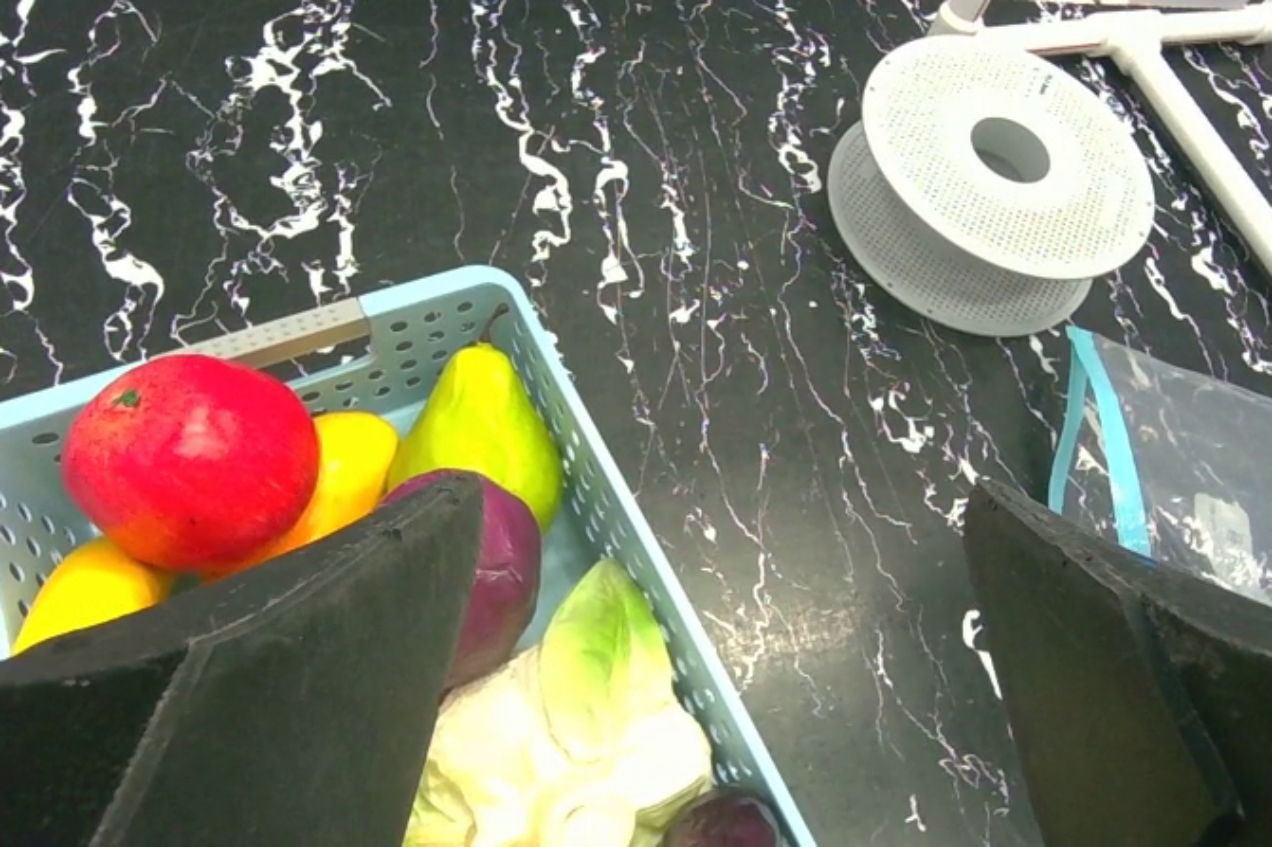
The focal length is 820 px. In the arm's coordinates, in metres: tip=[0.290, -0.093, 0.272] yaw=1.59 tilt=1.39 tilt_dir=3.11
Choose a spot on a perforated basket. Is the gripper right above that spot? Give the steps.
Perforated basket: at (23, 525)
Going straight down, the gripper lands at: (611, 672)
Error right in the picture ≈ -0.215 m
Error up in the picture ≈ 0.047 m
Picture right, in the arm's axes = (cos(yaw), sin(yaw)) = (cos(1.59), sin(1.59)) = (-0.019, 1.000)
Picture up, in the arm's axes = (-sin(yaw), cos(yaw)) = (-1.000, -0.019)
Move = error right × picture right + error up × picture up = -0.215 × (-0.019, 1.000) + 0.047 × (-1.000, -0.019) = (-0.043, -0.216) m
Goal = tip + move = (0.290, -0.093) + (-0.043, -0.216) = (0.247, -0.309) m
Distance to move = √((-0.043)² + (-0.216)²) = 0.220 m
Lined up (within 0.02 m)? 0.220 ≥ 0.02, so no
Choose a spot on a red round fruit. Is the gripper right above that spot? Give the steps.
Red round fruit: at (192, 444)
Going straight down, the gripper lands at: (611, 672)
Error right in the picture ≈ -0.146 m
Error up in the picture ≈ 0.061 m
Picture right, in the arm's axes = (cos(yaw), sin(yaw)) = (cos(1.59), sin(1.59)) = (-0.019, 1.000)
Picture up, in the arm's axes = (-sin(yaw), cos(yaw)) = (-1.000, -0.019)
Move = error right × picture right + error up × picture up = -0.146 × (-0.019, 1.000) + 0.061 × (-1.000, -0.019) = (-0.058, -0.147) m
Goal = tip + move = (0.290, -0.093) + (-0.058, -0.147) = (0.232, -0.240) m
Distance to move = √((-0.058)² + (-0.147)²) = 0.158 m
Lined up (within 0.02 m)? 0.158 ≥ 0.02, so no
